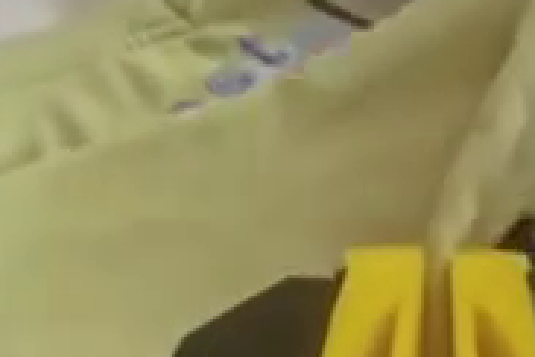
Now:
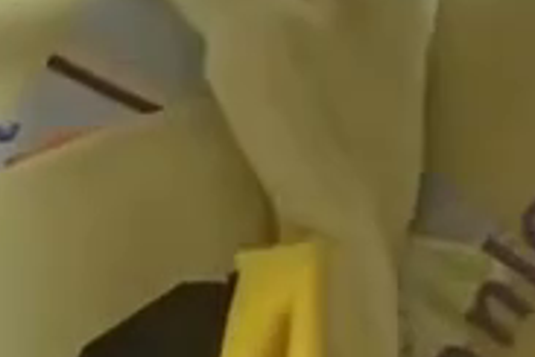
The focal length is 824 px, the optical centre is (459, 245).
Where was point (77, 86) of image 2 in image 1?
[343, 24]
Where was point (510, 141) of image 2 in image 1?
out of view
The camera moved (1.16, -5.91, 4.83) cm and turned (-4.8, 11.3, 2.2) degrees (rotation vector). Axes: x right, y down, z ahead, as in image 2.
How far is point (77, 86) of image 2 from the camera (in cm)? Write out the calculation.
Match in image 1: (343, 24)
Lens distortion: too large to triangulate
Depth by eye ≈ 26.0 cm
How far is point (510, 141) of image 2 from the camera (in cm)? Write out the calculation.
Match in image 1: out of view, so can't triangulate
Depth by eye ≈ 24.1 cm
